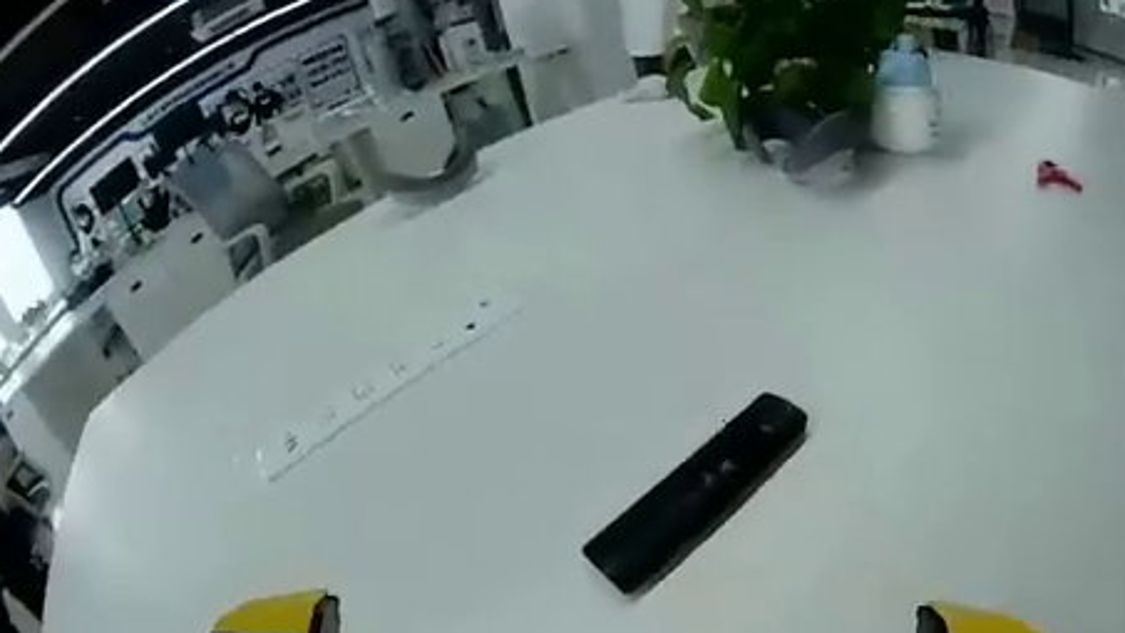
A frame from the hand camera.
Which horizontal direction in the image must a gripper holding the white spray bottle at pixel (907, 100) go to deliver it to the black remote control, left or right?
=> Left
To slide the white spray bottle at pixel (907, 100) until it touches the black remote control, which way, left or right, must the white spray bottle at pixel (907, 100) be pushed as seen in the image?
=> Left
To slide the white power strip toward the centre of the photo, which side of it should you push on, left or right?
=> Left
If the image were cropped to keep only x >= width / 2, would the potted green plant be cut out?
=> No
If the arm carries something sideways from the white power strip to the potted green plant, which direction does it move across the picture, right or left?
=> Right
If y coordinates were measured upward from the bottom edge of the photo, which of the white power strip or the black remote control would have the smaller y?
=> The black remote control
